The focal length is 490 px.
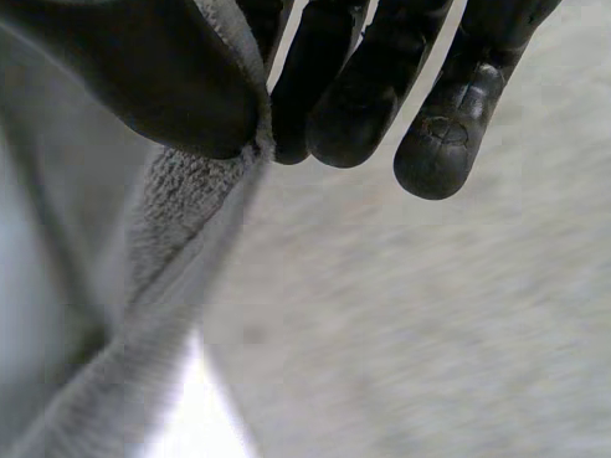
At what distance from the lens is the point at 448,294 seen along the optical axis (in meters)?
0.556

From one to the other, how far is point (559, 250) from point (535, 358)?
0.381 feet

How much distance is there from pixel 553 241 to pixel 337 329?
0.834 ft

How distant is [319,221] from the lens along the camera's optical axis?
0.598 m

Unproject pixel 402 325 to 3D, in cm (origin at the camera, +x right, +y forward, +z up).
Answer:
(10.9, 56.5, -10.9)

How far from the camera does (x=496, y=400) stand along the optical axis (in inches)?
21.11

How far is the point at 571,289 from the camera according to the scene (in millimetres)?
527

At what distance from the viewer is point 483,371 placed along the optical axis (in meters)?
0.541

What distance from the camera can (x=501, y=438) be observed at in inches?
20.96

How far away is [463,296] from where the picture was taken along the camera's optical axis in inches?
21.73

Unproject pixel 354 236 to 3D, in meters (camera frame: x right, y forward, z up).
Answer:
(0.057, 0.587, -0.008)

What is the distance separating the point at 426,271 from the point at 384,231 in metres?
0.065

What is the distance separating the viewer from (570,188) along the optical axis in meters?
0.534

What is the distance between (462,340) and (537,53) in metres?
0.332

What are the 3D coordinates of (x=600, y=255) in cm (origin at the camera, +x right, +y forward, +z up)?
(30.5, 52.3, -2.6)

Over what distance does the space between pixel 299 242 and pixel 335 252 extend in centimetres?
4.6

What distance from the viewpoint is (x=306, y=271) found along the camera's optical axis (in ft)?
1.961

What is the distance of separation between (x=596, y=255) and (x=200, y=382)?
45.2 cm
